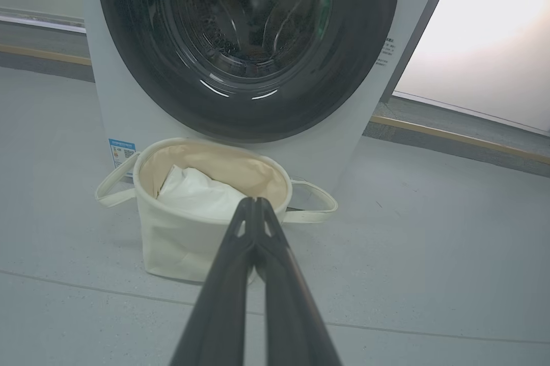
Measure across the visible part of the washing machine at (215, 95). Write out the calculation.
True span ≈ 61.0 cm
Opposite edges: (98, 95), (380, 95)
Span in the image = 380 - 98 = 282 px
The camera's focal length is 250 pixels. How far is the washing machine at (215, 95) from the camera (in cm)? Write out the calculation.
Depth = focal length * true span / span in the image = 250 * 61.0 / 282 = 54.1 cm
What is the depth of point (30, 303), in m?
0.46
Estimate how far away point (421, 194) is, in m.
0.98
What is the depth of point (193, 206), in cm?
59.0
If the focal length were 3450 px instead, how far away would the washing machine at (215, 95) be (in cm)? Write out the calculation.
Depth = focal length * true span / span in the image = 3450 * 61.0 / 282 = 746.3 cm
